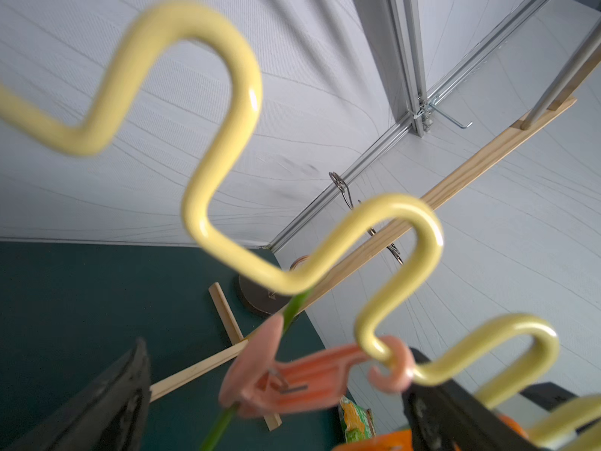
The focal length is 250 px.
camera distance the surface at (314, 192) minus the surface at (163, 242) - 0.246 metres
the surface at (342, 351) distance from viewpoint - 0.099 metres
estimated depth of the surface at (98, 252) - 0.391 metres
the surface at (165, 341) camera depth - 0.396 metres
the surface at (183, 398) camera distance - 0.366 metres
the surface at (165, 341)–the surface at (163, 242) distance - 0.210 metres
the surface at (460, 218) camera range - 0.672 metres
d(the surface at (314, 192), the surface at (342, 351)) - 0.690 metres
